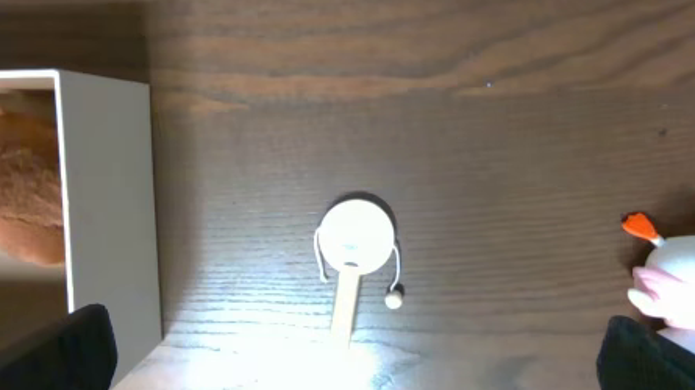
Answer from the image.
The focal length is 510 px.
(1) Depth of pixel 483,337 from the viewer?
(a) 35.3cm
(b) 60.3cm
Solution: a
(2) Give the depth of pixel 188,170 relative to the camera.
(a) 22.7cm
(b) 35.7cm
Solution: b
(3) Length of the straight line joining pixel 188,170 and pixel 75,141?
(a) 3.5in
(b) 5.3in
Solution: a
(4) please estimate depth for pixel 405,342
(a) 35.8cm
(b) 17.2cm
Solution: a
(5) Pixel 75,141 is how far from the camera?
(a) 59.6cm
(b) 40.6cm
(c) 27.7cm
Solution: c
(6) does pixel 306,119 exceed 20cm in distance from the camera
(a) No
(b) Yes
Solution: b
